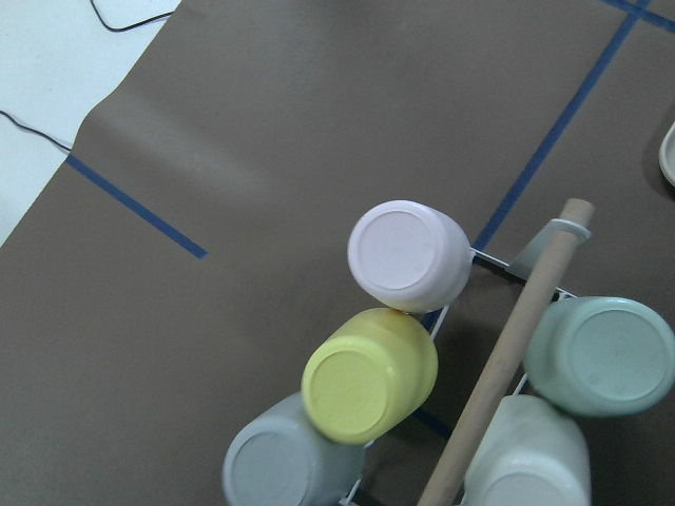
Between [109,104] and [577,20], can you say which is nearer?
[577,20]

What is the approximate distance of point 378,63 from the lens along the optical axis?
0.469 m

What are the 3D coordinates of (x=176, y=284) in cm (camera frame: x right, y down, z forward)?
(-15.2, 2.7, 46.2)

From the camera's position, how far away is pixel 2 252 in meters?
0.501

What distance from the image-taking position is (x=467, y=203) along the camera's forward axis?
1.412 feet

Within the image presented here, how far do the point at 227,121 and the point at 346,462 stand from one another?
1.121 feet

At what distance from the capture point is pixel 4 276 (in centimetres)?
49.5

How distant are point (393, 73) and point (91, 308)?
0.367m

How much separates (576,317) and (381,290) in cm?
10.8

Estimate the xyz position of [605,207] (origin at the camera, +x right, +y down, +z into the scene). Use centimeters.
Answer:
(22.4, -4.1, 41.0)

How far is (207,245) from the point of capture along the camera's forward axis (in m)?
0.464

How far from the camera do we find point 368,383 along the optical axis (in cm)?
26.3

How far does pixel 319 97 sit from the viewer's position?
0.473m

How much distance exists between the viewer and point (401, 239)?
0.901ft

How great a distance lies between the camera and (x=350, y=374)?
0.267 metres

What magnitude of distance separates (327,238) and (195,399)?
0.611ft

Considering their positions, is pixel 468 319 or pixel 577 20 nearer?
pixel 468 319

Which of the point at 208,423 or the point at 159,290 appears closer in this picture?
the point at 208,423

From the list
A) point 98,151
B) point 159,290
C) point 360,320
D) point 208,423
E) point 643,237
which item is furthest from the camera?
point 98,151

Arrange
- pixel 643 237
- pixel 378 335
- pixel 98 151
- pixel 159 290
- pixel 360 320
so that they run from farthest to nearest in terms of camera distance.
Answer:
1. pixel 98 151
2. pixel 159 290
3. pixel 643 237
4. pixel 360 320
5. pixel 378 335

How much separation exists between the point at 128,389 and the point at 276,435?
9.66 inches

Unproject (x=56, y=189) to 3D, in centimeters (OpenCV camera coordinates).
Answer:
(-28.9, -6.9, 50.3)

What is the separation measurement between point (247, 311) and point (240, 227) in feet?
0.262
